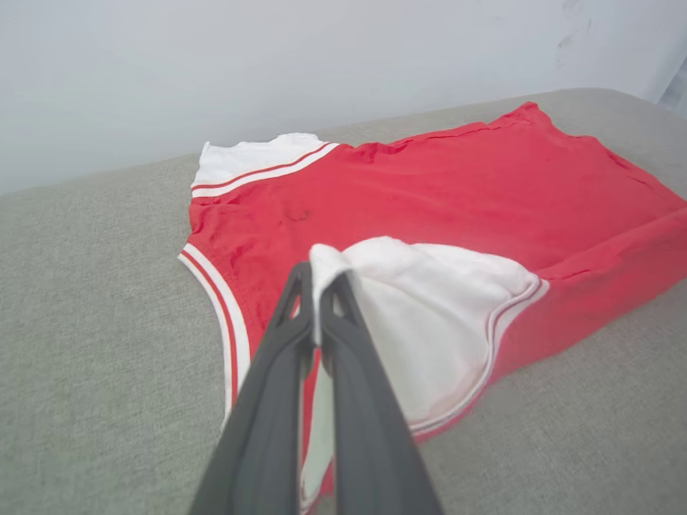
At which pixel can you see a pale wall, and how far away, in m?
(x=162, y=70), 0.472 m
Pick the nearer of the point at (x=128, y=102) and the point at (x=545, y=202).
the point at (x=545, y=202)
